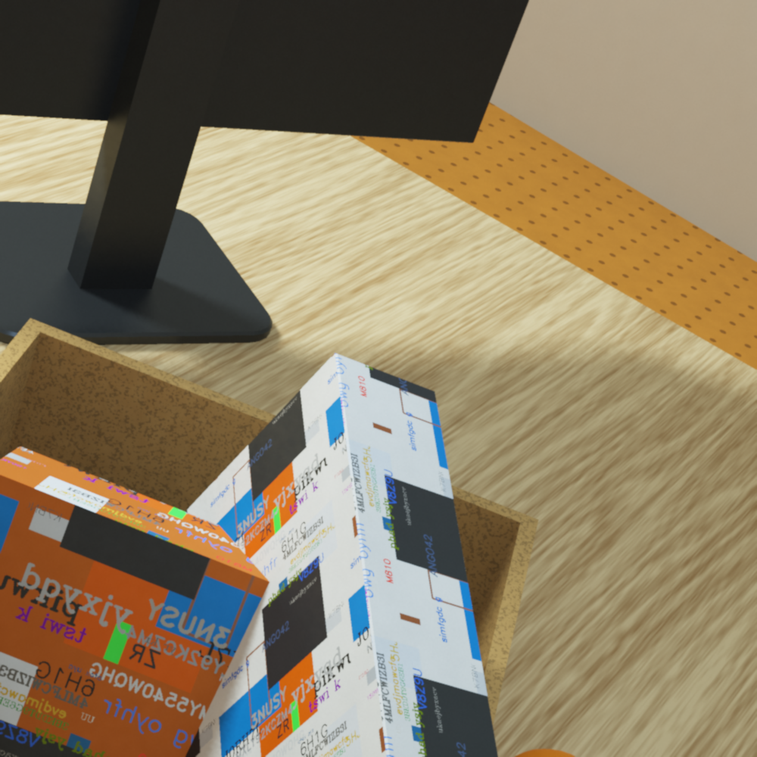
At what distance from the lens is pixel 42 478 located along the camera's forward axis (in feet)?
2.716

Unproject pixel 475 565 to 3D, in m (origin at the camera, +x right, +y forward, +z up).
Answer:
(0.054, 1.011, -0.103)

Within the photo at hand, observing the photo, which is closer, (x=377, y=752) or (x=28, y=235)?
(x=377, y=752)

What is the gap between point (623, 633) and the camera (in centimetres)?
114.7

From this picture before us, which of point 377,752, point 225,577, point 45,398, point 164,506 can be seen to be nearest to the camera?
point 377,752

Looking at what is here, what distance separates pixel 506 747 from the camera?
3.354 ft

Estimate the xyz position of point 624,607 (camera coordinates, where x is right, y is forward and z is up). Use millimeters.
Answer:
(158, 1171, -147)

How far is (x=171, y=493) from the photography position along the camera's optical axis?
102.9 centimetres

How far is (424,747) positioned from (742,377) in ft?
2.794

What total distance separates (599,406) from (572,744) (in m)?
0.388

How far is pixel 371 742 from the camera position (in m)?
0.701

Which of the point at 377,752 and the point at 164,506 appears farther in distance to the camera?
the point at 164,506

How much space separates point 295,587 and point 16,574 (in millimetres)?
129

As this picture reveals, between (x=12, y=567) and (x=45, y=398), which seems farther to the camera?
(x=45, y=398)

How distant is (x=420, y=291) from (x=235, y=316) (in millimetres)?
197

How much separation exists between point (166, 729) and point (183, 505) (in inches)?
9.00

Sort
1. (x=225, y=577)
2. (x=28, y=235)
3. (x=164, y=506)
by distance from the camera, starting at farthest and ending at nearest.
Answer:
(x=28, y=235)
(x=164, y=506)
(x=225, y=577)

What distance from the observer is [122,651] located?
0.815 meters

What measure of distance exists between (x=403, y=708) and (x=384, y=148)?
2.679 m

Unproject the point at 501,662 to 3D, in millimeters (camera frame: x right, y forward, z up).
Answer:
(60, 886, -138)

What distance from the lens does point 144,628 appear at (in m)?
0.813

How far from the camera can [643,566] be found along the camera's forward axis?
3.994ft

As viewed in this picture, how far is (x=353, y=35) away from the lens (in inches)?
50.01
